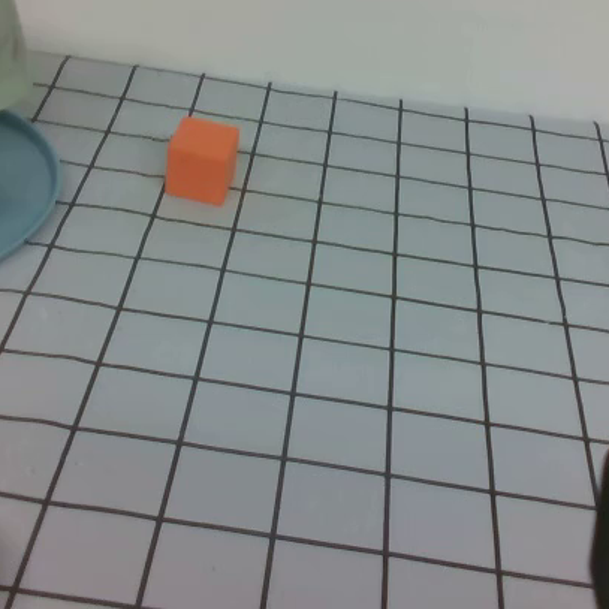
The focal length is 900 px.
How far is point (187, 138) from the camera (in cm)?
55.0
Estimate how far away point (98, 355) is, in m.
0.46
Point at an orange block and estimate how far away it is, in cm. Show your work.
Position in the image: (202, 157)
Opposite edges: (192, 201), (210, 119)
Size in pixels = √((210 − 192)² + (201 − 119)²) = 84 px
Physical size ≈ 5.2 cm
Distance from the camera = focal length × physical size / size in pixels = 900 × 5.2 / 84 = 55.7 cm
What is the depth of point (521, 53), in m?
0.65
